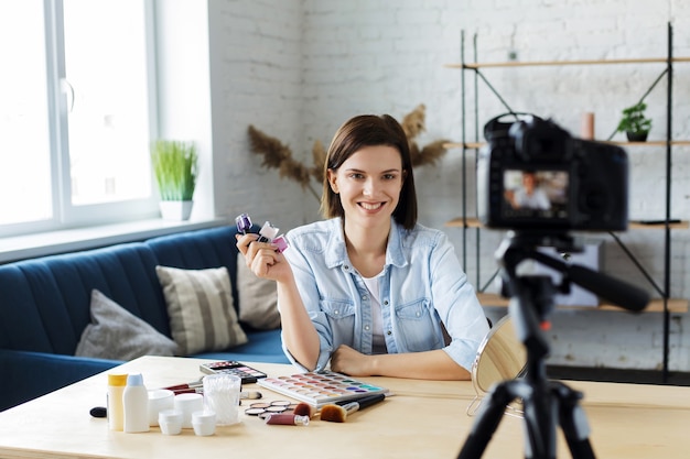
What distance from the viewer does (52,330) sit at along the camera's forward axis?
321 centimetres

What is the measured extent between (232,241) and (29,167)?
1.02 meters

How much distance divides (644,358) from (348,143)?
3230 millimetres

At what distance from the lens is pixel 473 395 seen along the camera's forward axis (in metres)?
2.00

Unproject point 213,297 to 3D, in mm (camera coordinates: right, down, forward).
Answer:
(-534, 277, 3855)

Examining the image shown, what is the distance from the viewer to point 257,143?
4953 millimetres

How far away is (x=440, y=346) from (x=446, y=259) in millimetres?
223

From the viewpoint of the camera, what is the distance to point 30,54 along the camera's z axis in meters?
3.80

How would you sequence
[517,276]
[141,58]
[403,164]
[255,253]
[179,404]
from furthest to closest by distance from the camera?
[141,58]
[403,164]
[255,253]
[179,404]
[517,276]

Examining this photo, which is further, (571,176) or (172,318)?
(172,318)

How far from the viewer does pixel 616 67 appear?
4988mm

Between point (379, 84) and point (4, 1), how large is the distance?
2.32 metres

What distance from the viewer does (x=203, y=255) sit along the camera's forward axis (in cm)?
418

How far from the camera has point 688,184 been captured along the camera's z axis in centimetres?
493

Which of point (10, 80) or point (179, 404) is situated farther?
point (10, 80)

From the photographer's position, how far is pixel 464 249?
522 centimetres

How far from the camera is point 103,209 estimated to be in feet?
13.9

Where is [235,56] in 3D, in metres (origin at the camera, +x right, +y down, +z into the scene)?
(-0.56, -0.88, 4.81)

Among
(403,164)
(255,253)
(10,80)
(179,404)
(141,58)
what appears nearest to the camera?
(179,404)

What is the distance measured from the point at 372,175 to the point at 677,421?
38.1 inches

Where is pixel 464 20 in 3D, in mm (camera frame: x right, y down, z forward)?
(657, -1151, 5223)

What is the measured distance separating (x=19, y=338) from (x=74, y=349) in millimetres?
243

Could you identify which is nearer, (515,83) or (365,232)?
(365,232)
